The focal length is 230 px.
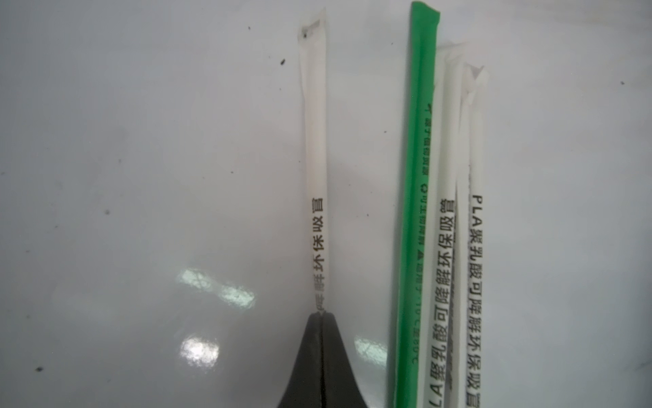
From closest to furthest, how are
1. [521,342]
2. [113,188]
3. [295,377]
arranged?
[295,377] < [113,188] < [521,342]

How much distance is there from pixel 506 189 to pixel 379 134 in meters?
0.073

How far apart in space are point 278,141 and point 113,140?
67 millimetres

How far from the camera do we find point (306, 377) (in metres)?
0.063

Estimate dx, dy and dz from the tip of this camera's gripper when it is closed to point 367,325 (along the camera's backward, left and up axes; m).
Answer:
(-0.007, -0.020, -0.002)

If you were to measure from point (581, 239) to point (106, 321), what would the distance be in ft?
0.743

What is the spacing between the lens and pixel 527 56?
12.9cm

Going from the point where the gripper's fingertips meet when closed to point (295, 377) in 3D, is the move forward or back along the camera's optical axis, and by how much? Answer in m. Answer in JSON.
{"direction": "back", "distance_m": 0.032}

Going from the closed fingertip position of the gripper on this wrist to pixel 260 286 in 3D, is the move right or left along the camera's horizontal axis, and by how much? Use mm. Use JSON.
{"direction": "left", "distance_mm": 27}

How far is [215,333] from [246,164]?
0.219 feet

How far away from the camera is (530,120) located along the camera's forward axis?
0.411ft

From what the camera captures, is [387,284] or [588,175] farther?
[588,175]

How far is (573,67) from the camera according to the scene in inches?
5.26

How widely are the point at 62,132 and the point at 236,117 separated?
67 millimetres

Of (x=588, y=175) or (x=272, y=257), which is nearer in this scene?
(x=272, y=257)

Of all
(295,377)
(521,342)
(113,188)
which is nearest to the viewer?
(295,377)

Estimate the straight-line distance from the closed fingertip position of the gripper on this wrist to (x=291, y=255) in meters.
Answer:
0.031

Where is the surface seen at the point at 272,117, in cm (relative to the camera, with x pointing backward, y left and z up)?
(-10.3, 2.3, 3.5)

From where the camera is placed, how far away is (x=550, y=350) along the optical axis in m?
0.114

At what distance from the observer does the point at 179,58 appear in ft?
0.328

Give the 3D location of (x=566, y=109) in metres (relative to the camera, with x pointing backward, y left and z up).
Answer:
(-0.130, -0.139, 0.048)

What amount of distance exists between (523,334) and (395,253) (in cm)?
7.6

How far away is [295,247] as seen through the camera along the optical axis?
101 millimetres

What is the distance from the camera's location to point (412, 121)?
11.3 cm

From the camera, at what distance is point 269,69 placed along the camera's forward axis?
105mm

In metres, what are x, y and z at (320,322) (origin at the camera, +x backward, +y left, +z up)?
(-0.087, 0.001, -0.044)

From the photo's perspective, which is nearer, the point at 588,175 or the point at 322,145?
the point at 322,145
